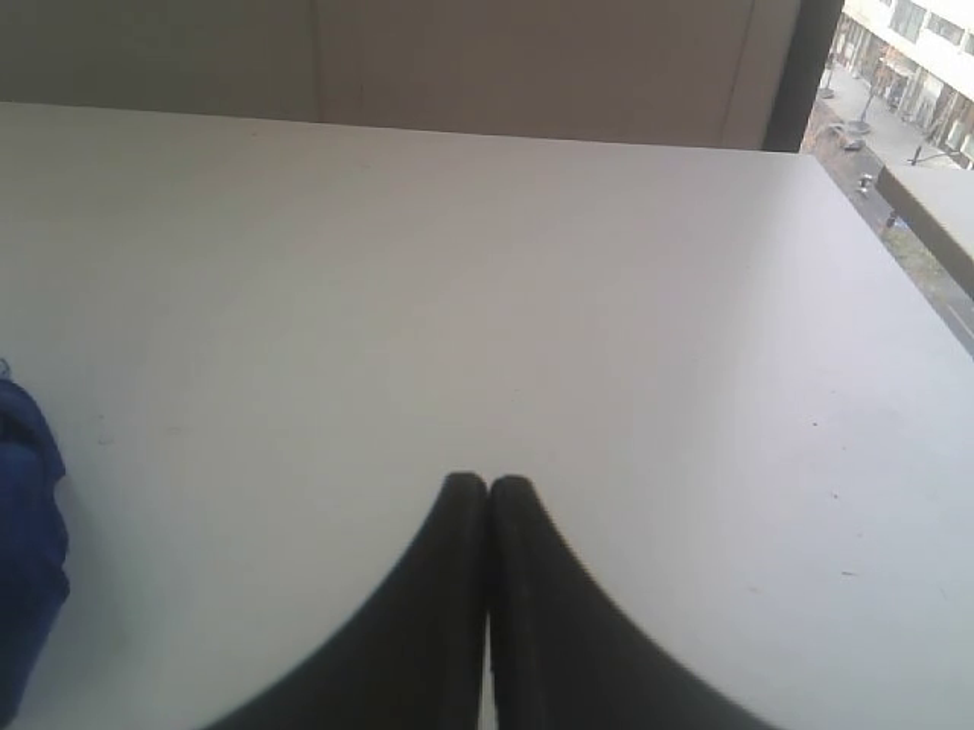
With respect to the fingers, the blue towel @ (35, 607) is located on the left.
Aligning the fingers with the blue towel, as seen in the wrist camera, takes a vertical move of 11 cm down.
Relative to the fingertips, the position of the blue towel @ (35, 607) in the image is lower.
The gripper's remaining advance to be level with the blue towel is 12 cm.
